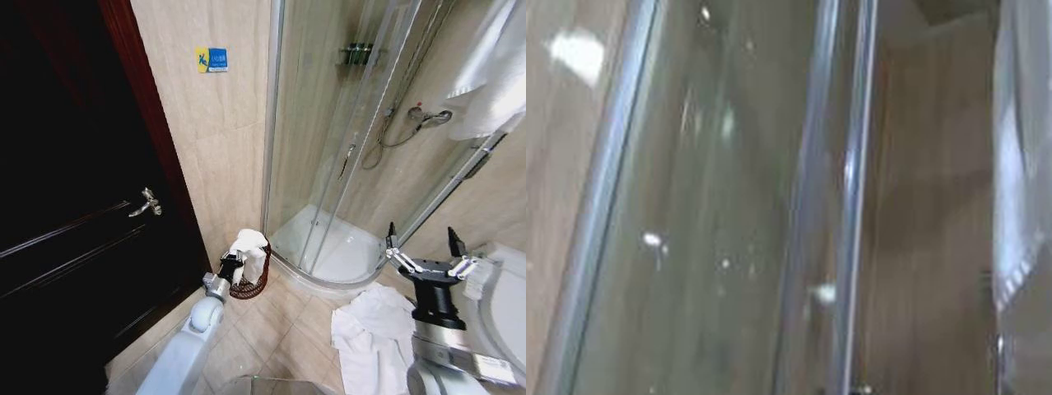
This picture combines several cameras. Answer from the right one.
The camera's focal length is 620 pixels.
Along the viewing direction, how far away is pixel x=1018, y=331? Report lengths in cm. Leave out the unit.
60
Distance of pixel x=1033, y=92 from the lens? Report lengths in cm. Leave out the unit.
62
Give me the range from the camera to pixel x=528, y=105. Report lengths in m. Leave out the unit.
0.92
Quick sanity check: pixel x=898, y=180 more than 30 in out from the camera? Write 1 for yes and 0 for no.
1
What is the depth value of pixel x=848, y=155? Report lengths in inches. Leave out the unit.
30
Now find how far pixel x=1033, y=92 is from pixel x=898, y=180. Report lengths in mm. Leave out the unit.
1116
